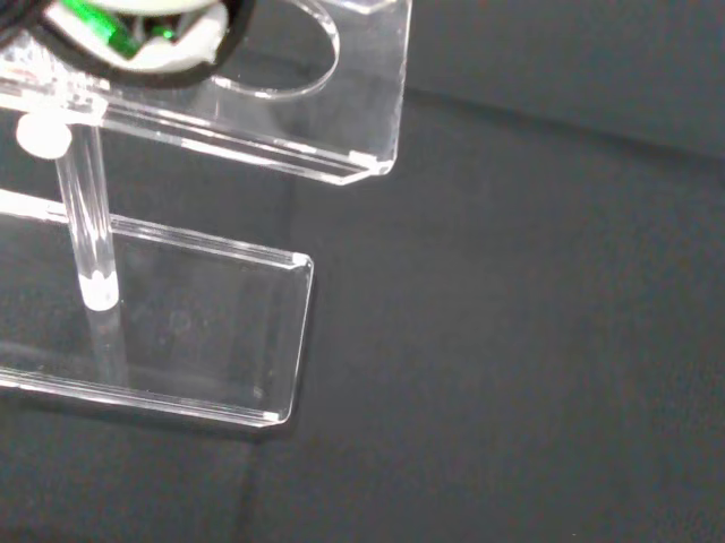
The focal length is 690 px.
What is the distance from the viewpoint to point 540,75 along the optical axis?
1.709 ft

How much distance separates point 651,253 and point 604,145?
0.091m

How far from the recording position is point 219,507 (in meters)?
0.309

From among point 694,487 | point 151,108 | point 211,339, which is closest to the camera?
point 151,108

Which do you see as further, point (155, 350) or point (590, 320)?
point (590, 320)

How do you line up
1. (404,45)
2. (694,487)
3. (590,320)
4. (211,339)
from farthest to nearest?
1. (590,320)
2. (694,487)
3. (211,339)
4. (404,45)

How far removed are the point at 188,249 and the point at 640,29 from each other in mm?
435

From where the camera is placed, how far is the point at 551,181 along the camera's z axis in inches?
18.37

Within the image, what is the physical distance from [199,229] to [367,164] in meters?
0.215

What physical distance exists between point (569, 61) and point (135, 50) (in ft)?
1.490

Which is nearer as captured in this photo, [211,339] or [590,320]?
[211,339]

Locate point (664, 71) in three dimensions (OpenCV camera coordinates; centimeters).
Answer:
(24.1, -16.3, 56.3)

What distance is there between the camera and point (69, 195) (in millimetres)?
258

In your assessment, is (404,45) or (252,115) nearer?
(252,115)

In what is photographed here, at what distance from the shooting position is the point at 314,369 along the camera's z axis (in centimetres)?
35.4

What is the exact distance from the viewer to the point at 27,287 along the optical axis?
33.5cm

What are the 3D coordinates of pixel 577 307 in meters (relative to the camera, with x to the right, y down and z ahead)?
(0.127, 0.021, 0.418)

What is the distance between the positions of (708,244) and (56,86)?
433 millimetres

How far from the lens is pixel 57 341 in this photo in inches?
12.84

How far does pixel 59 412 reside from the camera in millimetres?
312

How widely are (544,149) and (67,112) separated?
1.197ft

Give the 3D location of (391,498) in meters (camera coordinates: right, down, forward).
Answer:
(0.012, 0.108, 0.331)

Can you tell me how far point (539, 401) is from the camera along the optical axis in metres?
0.379
